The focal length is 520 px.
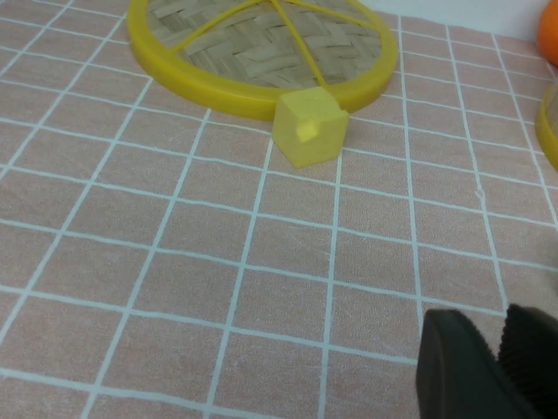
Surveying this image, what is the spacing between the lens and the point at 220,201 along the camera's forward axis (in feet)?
1.07

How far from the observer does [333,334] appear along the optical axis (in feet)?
0.88

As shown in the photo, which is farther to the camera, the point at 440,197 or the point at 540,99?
the point at 540,99

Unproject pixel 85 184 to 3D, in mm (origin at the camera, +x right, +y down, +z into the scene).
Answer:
(-116, -15, 317)

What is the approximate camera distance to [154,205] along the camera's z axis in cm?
31.4

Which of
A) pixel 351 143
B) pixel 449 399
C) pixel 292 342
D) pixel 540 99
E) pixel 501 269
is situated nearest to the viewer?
pixel 449 399

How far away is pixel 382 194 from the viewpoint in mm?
354

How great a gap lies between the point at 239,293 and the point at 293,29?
0.25m

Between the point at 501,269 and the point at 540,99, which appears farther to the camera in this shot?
the point at 540,99

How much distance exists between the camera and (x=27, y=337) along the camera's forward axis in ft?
0.78

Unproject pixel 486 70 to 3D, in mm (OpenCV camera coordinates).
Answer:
(196, -131, 498)

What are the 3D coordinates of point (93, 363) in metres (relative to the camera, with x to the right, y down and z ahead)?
(-0.083, 0.069, 0.235)

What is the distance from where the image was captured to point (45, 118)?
0.35 meters

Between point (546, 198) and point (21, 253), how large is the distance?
34.3cm

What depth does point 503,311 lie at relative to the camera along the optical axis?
0.30 meters

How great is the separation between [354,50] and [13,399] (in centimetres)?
35.2

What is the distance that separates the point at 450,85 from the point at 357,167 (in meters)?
0.16

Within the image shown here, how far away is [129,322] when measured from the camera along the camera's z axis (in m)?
0.25

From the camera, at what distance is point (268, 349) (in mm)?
255

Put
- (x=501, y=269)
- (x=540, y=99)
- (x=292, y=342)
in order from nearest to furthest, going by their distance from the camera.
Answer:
(x=292, y=342), (x=501, y=269), (x=540, y=99)

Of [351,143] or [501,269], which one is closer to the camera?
[501,269]

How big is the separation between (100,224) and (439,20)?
1.368ft

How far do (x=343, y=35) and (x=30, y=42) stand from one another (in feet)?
0.83
